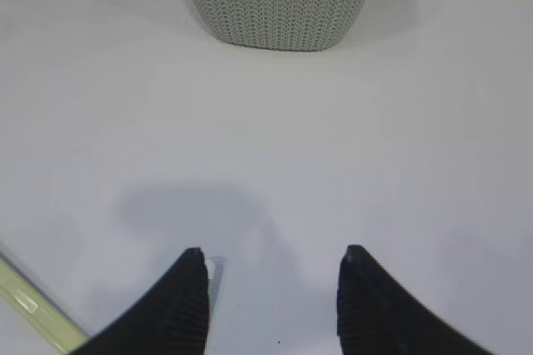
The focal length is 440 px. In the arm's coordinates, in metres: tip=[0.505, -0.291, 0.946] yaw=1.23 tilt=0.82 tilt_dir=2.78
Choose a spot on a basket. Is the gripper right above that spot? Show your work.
Basket: at (248, 14)
Where the gripper would land: (262, 312)
Offset right in the image ~ -0.010 m
Offset up in the image ~ 0.213 m
Image right, in the arm's axes = (cos(yaw), sin(yaw)) = (cos(1.23), sin(1.23)) = (0.334, 0.942)
Image up, in the arm's axes = (-sin(yaw), cos(yaw)) = (-0.942, 0.334)
Move = offset right * image right + offset up * image up = -0.010 * (0.334, 0.942) + 0.213 * (-0.942, 0.334) = (-0.204, 0.062) m
Goal = tip + move = (0.505, -0.291) + (-0.204, 0.062) = (0.301, -0.229) m
Distance to move = sqrt((-0.204)**2 + 0.062**2) = 0.213 m
Lined up (within 0.02 m)? 0.213 >= 0.02, so no
